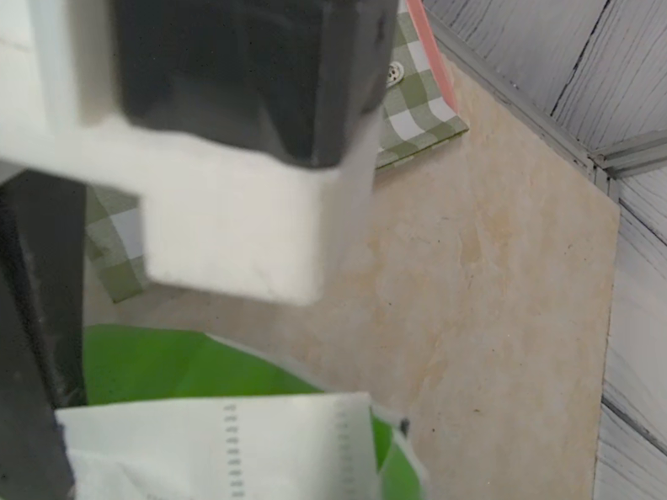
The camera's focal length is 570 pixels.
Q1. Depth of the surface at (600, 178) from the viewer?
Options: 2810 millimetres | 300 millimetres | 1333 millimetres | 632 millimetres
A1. 632 millimetres

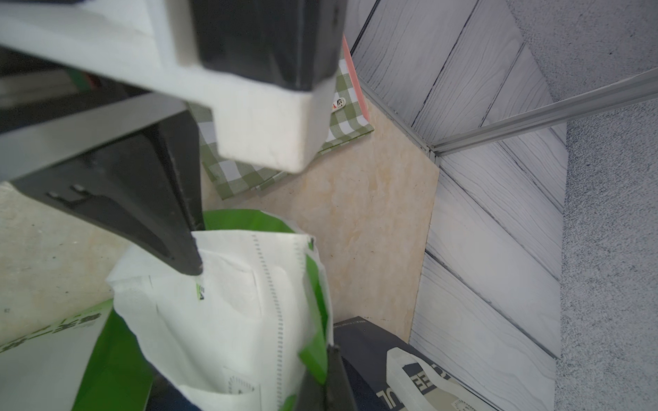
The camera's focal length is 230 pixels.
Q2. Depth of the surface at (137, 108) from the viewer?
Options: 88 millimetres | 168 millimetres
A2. 88 millimetres

